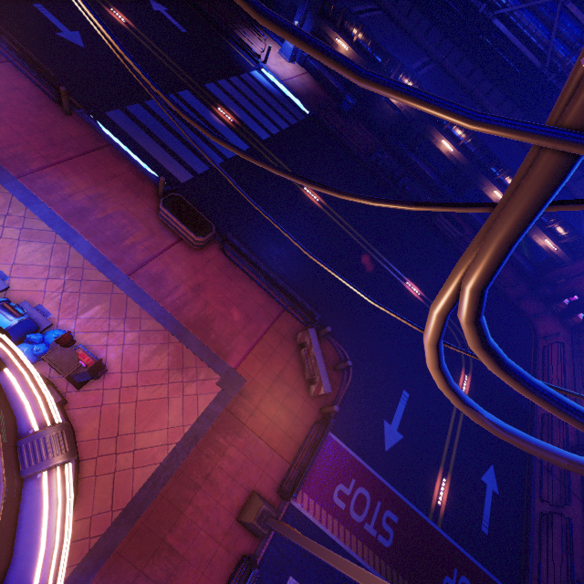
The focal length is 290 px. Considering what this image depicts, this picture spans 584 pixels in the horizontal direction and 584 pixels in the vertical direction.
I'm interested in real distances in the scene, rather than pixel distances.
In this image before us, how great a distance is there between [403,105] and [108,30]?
22.1m

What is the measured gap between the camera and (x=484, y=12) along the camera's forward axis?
587 inches

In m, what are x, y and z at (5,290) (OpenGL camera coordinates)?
(-8.42, 0.04, -8.57)

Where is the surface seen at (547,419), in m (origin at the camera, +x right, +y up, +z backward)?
(14.38, -7.15, -16.41)

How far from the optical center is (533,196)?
1.78 meters

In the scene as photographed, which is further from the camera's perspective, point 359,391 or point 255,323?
point 359,391

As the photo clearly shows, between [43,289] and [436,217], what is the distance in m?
21.7

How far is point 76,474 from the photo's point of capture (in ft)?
23.9

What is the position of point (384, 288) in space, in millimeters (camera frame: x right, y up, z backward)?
(5065, 175, -15969)

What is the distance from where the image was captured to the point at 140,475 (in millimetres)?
8133

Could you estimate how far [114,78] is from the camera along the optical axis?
14.0 metres

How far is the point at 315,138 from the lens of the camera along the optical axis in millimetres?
19266

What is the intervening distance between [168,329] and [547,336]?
957 inches

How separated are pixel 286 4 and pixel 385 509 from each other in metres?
30.5

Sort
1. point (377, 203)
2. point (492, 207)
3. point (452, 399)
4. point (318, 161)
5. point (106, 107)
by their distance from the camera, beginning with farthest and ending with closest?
point (318, 161) → point (106, 107) → point (452, 399) → point (377, 203) → point (492, 207)

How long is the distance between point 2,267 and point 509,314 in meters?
26.7

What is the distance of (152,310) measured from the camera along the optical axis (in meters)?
10.1

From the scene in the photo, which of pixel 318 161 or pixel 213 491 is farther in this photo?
pixel 318 161

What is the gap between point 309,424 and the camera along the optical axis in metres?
10.8

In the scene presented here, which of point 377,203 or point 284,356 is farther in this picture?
point 284,356

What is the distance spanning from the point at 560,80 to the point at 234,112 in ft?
57.8

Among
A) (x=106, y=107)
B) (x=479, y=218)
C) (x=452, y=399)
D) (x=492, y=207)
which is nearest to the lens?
(x=492, y=207)

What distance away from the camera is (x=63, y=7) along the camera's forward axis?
14570 millimetres
